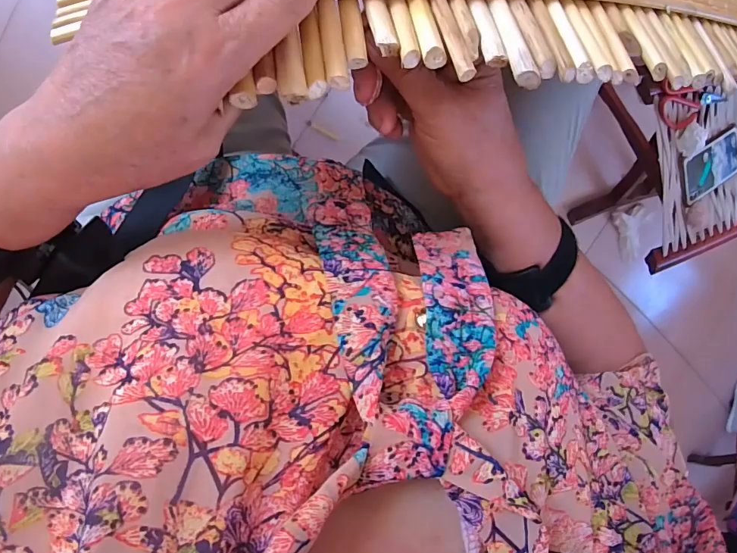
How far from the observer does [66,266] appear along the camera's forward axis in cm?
17.4

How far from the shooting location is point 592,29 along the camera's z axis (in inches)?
7.19

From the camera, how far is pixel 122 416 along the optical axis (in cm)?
13.0

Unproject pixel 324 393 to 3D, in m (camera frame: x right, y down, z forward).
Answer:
(-0.014, 0.042, 0.163)

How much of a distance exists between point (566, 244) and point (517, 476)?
16.1 cm

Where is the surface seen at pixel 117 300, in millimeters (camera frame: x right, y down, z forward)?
(-95, 12, 161)

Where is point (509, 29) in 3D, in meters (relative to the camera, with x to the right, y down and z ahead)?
(0.068, -0.103, 0.178)

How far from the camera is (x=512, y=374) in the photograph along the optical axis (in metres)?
0.20

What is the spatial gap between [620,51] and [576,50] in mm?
27

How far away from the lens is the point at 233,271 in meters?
0.18

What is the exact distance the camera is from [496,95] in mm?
218

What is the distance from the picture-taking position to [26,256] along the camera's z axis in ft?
0.58

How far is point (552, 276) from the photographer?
0.917 ft

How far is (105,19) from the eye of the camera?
12.8 cm
